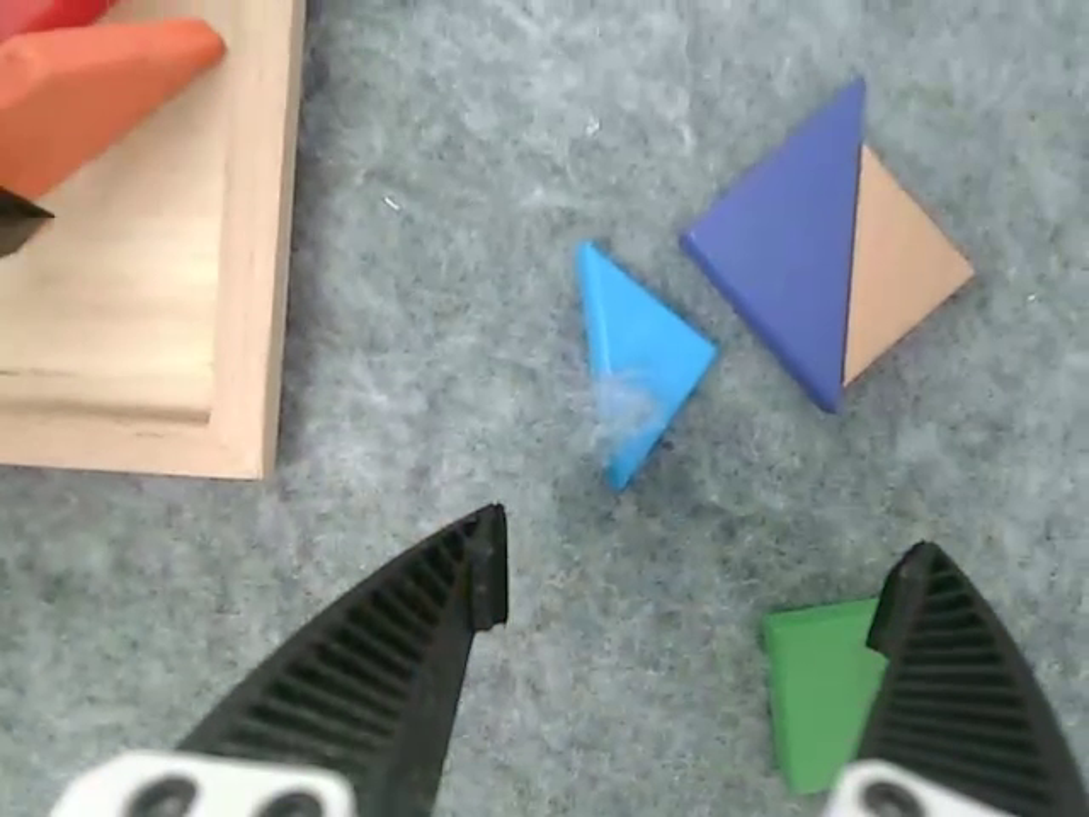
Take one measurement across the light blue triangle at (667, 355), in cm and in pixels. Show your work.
Actual span ≈ 2.5 cm
Edge pixels: (590, 367), (716, 348)
Span in the image = √((716 − 590)² + (367 − 348)²) = 127 px
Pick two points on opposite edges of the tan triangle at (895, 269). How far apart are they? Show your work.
Actual span ≈ 2.4 cm
Edge pixels: (853, 266), (972, 276)
Span in the image = √((972 − 853)² + (276 − 266)²) = 119 px
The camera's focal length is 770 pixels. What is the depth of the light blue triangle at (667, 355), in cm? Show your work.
Depth = focal length × actual span / span in the image = 770 × 2.5 / 127 = 15.2 cm
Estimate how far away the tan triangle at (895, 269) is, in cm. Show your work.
Depth = focal length × actual span / span in the image = 770 × 2.4 / 119 = 15.5 cm
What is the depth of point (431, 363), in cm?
15.3
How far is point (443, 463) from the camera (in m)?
0.154
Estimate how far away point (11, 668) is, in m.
0.149
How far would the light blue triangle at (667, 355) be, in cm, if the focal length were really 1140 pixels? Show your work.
Depth = focal length × actual span / span in the image = 1140 × 2.5 / 127 = 22.4 cm
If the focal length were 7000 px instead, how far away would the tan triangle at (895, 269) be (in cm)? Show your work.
Depth = focal length × actual span / span in the image = 7000 × 2.4 / 119 = 141.2 cm
